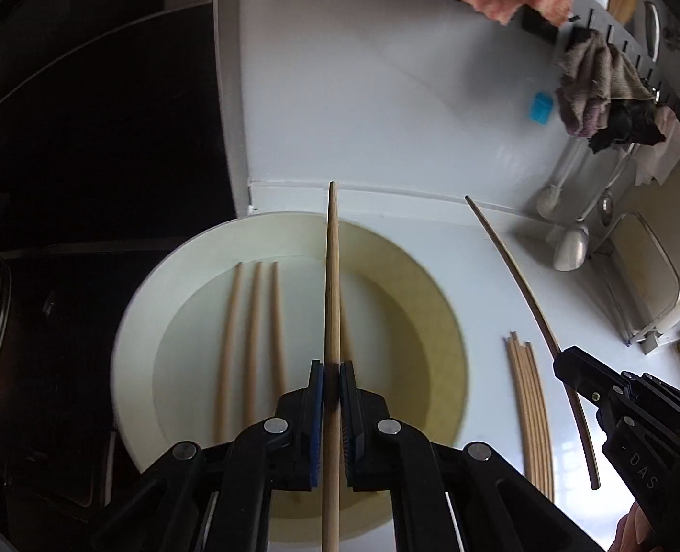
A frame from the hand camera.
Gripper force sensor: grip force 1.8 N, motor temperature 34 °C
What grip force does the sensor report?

The sensor reports a grip force of 1.8 N.

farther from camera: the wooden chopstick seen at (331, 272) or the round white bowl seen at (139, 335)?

round white bowl

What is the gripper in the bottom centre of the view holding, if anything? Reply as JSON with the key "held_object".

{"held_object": "wooden chopstick"}

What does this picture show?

A black gripper works over a kitchen counter with a large pale bowl of wooden chopsticks, more chopsticks lying beside it, and utensils and cloths hanging on the right.

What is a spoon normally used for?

A spoon is normally used for scooping, stirring or serving food.

